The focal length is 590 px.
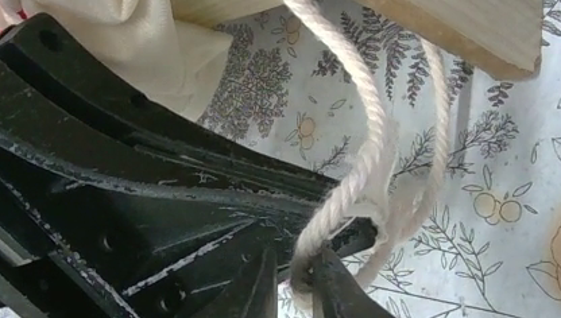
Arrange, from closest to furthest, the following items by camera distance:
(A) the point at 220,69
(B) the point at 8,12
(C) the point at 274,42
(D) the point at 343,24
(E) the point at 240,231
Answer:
(E) the point at 240,231 → (B) the point at 8,12 → (A) the point at 220,69 → (D) the point at 343,24 → (C) the point at 274,42

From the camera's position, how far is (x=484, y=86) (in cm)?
22.6

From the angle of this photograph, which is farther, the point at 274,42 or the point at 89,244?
the point at 274,42

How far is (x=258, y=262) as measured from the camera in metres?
0.130

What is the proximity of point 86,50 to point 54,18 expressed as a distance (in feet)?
0.043

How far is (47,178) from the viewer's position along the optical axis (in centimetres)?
16.6

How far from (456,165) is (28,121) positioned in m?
0.155

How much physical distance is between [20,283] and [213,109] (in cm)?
19.9

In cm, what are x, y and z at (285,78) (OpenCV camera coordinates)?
(0.3, -4.2, 31.3)

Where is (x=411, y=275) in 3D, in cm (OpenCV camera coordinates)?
(5.4, 4.8, 23.5)

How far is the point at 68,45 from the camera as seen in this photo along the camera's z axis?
0.596ft

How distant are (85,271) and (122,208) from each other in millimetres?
21

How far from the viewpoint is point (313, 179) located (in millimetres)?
177

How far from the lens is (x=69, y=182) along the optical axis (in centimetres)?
17.0

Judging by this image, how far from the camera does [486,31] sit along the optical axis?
0.608 feet

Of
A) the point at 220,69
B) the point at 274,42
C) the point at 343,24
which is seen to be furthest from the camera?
the point at 274,42

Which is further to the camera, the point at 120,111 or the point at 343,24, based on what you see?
the point at 343,24

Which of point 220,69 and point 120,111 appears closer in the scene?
point 120,111

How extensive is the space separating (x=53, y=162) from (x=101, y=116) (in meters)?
0.025

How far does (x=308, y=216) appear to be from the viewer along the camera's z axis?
0.561 feet

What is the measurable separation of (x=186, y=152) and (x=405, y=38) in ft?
0.419

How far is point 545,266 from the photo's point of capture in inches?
7.76

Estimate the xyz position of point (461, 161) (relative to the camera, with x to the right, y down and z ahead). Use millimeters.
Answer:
(71, 1, 228)
